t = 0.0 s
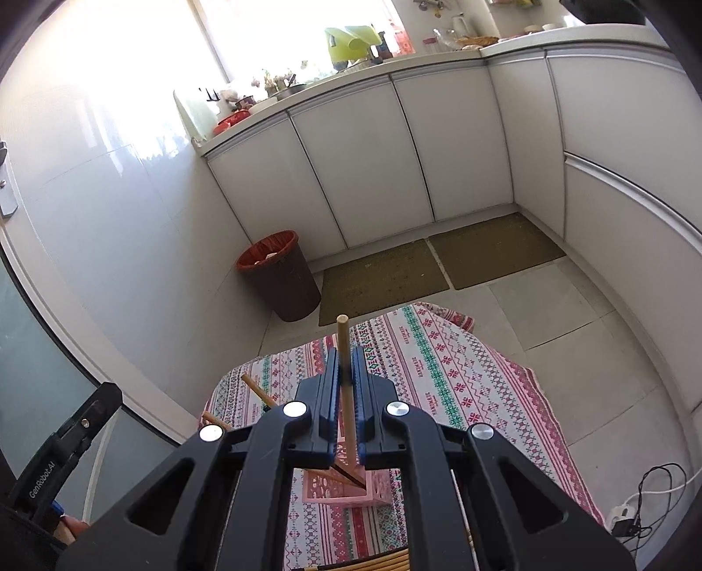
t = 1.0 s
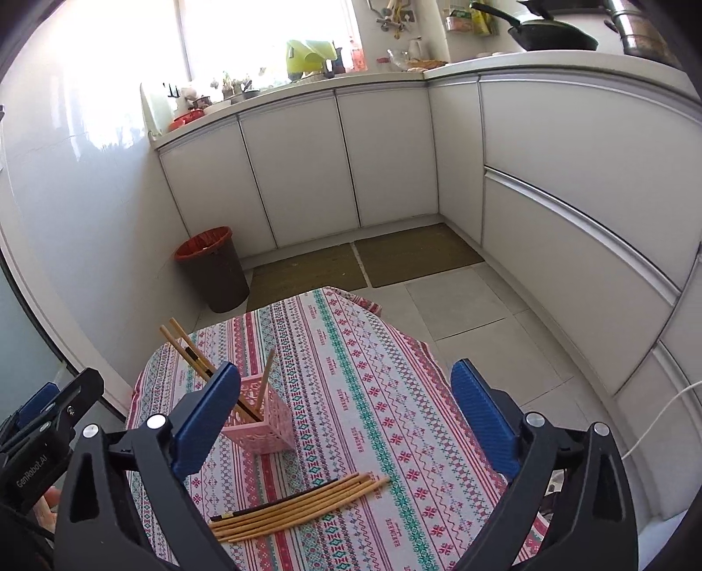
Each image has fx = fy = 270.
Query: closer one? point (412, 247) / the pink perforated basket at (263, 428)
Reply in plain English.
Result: I'd say the pink perforated basket at (263, 428).
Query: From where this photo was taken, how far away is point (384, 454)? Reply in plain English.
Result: The camera is 30.3 centimeters from point (384, 454).
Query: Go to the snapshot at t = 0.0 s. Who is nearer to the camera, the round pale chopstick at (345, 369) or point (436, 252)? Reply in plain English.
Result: It looks like the round pale chopstick at (345, 369) is nearer.
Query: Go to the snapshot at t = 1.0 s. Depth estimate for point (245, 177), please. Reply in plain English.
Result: Depth: 100.4 centimeters.
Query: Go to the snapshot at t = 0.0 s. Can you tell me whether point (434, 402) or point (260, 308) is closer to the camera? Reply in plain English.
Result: The closer one is point (434, 402).
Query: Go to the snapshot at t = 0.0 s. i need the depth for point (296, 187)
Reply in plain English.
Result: 100.1 centimeters.
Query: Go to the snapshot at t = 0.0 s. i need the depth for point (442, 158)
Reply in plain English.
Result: Approximately 91.7 centimeters.
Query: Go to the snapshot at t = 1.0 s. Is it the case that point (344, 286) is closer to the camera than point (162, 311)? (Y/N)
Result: N
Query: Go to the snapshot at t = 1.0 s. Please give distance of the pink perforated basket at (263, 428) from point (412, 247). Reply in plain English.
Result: Around 105.3 centimeters.
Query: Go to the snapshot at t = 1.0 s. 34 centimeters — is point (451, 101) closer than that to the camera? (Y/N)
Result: N
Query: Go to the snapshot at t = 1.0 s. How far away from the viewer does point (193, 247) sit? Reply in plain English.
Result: It's 102.0 centimeters away.
